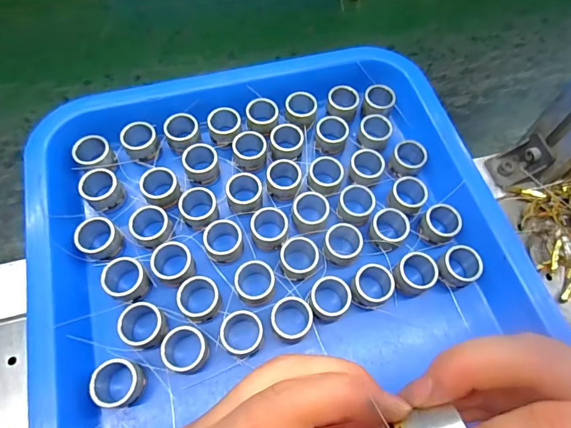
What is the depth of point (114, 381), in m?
0.225
